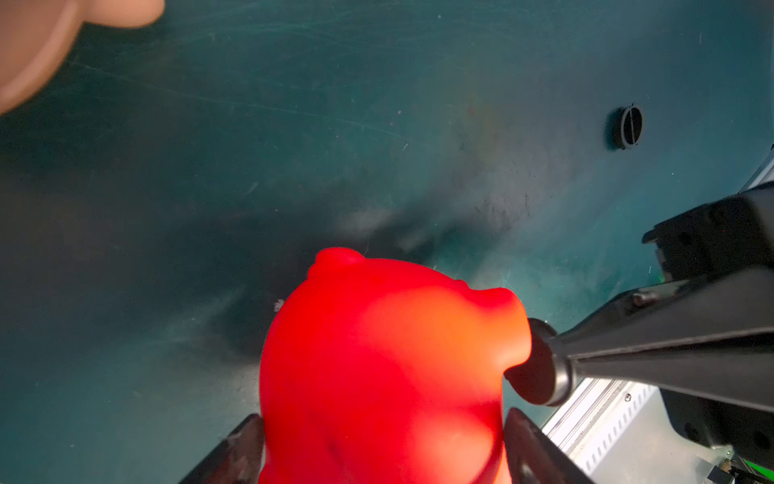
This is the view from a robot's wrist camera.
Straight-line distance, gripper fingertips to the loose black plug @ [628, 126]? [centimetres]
approx. 29.9 centimetres
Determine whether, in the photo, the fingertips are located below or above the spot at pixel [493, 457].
above
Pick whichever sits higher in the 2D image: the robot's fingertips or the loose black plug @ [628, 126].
the loose black plug @ [628, 126]
